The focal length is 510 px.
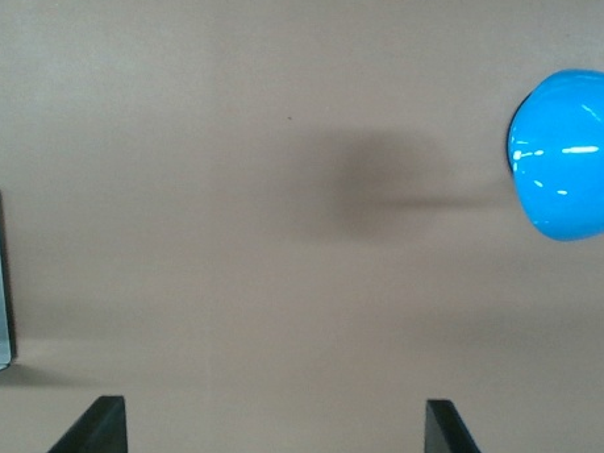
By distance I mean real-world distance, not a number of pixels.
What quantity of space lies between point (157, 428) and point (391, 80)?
0.493 metres

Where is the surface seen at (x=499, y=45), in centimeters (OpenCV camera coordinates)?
(21.1, -19.4, 53.7)

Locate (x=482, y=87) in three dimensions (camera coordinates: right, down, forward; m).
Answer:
(0.196, -0.150, 0.545)

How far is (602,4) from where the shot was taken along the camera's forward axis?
52.8cm

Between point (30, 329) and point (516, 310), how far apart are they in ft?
1.873

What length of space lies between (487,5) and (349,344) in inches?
15.91

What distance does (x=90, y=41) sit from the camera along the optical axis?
0.544 m

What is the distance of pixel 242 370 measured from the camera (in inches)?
23.94

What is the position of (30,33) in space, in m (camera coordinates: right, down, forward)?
(-0.288, -0.205, 0.544)

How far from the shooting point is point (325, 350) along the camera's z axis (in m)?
0.602

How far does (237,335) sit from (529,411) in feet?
1.204

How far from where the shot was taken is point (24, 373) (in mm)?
613

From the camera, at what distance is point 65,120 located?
55.9 centimetres

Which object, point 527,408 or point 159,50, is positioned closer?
point 159,50

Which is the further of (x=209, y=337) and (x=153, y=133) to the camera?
(x=209, y=337)

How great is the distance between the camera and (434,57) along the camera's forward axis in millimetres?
541

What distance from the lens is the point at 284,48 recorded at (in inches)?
21.33

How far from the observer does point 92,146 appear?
0.564 m

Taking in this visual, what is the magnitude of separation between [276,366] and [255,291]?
9.6cm

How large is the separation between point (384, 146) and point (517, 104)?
152mm
